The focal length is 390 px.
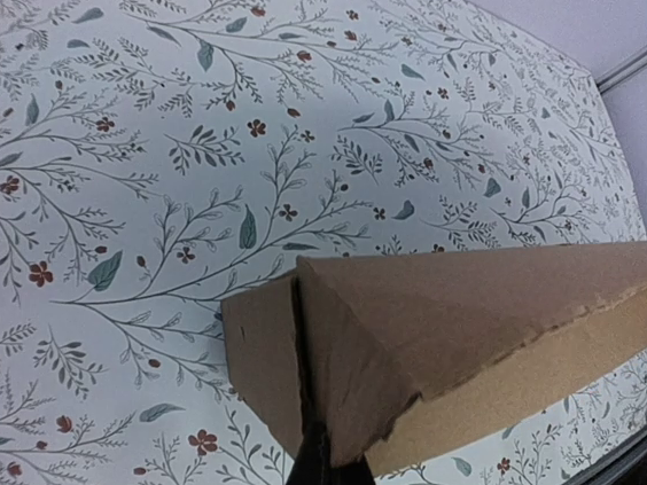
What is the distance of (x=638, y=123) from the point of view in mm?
620

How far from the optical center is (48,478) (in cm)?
18.7

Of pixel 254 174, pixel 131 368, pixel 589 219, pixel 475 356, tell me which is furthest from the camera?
pixel 589 219

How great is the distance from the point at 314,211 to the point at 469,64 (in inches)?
13.00

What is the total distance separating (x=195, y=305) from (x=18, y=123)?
21.2 centimetres

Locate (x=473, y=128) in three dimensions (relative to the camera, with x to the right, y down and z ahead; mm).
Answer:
(176, -134, 425)

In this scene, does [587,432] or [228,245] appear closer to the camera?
[228,245]

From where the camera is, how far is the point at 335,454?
0.077 metres

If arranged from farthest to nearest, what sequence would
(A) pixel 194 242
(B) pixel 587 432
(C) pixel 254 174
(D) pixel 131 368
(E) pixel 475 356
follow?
(B) pixel 587 432, (C) pixel 254 174, (A) pixel 194 242, (D) pixel 131 368, (E) pixel 475 356

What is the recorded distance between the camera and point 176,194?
0.279 metres

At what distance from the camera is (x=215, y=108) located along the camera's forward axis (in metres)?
0.310

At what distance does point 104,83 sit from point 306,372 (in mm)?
308

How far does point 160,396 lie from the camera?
236 mm

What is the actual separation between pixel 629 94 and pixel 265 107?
0.811m

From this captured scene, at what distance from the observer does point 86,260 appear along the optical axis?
24.1cm

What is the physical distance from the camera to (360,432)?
6.9cm

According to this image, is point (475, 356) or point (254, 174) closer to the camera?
point (475, 356)

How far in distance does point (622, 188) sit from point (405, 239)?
0.527 metres

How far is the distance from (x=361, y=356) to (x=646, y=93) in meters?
0.923

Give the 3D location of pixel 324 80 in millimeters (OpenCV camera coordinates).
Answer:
(0, -158, 361)

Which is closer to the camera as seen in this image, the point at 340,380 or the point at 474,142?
the point at 340,380

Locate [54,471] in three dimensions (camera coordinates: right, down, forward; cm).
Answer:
(-18.3, 15.6, 19.1)

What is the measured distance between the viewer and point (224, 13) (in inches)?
13.48
